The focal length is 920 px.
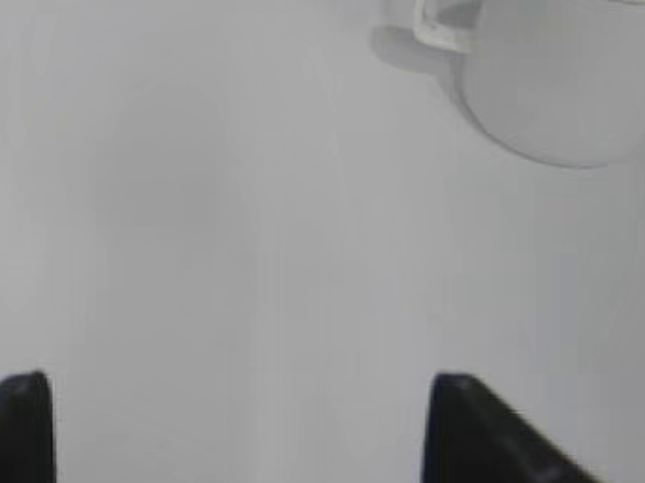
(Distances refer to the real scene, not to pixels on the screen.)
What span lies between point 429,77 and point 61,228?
0.621ft

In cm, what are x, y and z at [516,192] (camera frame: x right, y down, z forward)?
(8.1, -2.1, 40.2)

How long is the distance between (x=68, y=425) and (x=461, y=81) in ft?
0.765

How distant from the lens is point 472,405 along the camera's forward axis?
10.9 centimetres

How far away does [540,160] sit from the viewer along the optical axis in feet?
1.362

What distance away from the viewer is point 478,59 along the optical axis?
0.405 metres

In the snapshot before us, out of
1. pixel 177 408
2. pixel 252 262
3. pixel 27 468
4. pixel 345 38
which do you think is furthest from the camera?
pixel 345 38

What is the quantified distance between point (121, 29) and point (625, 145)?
23.9cm

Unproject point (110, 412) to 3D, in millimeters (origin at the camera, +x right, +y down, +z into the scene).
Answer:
(-73, 59, 317)

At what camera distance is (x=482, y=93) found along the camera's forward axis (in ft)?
1.343

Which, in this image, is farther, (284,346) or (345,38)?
(345,38)

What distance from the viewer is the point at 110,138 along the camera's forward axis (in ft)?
1.315

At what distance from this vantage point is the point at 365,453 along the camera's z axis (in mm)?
318

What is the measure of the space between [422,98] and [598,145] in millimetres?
80

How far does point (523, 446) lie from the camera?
10.0cm

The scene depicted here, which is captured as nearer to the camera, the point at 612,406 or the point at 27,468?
the point at 27,468

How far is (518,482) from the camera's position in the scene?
0.305ft

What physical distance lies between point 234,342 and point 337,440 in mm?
52

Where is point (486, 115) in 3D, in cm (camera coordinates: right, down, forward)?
(7.1, -5.5, 41.3)

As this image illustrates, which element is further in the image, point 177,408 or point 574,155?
point 574,155

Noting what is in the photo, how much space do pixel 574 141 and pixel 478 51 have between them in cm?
5.5

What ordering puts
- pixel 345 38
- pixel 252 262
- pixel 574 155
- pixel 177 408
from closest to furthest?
pixel 177 408 → pixel 252 262 → pixel 574 155 → pixel 345 38

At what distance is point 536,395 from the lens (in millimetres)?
340
